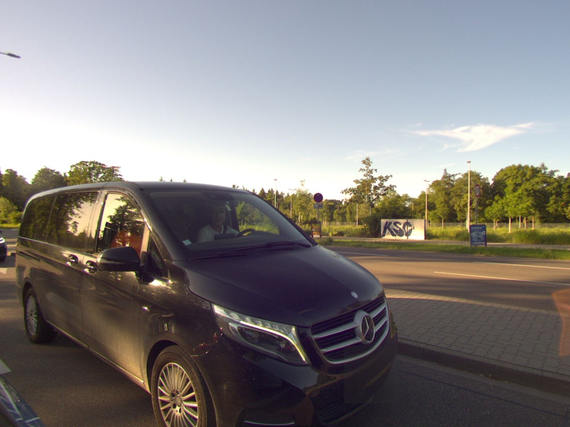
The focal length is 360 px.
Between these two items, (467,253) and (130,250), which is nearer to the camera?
(130,250)

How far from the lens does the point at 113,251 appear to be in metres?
3.51

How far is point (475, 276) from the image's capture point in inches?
342

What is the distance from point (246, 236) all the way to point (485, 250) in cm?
1491

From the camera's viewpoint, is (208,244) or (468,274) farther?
(468,274)

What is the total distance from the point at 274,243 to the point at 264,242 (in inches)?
3.6

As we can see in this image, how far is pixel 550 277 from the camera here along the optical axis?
8.55 m

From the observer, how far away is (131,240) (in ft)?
9.69

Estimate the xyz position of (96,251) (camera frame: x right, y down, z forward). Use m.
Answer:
(-1.81, 0.35, 3.40)

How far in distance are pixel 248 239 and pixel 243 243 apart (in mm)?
61

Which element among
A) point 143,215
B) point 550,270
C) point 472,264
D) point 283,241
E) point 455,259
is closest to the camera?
point 143,215

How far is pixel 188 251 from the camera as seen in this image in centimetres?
406

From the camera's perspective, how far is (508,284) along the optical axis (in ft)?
25.2

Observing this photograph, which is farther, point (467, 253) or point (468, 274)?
point (467, 253)

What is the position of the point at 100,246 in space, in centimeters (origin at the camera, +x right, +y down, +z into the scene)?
(-178, 31, 343)

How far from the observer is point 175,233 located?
4162mm

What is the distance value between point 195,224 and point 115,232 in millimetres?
960

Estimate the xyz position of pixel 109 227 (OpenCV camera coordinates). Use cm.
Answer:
(-182, 14, 368)

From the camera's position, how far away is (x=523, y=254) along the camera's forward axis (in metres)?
14.2

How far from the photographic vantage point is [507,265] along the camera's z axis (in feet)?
36.1

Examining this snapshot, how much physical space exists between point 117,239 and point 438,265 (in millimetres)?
10104

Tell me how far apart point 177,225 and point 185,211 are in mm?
191

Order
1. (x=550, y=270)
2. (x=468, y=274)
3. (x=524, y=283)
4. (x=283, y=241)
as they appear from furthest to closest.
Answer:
1. (x=550, y=270)
2. (x=468, y=274)
3. (x=524, y=283)
4. (x=283, y=241)
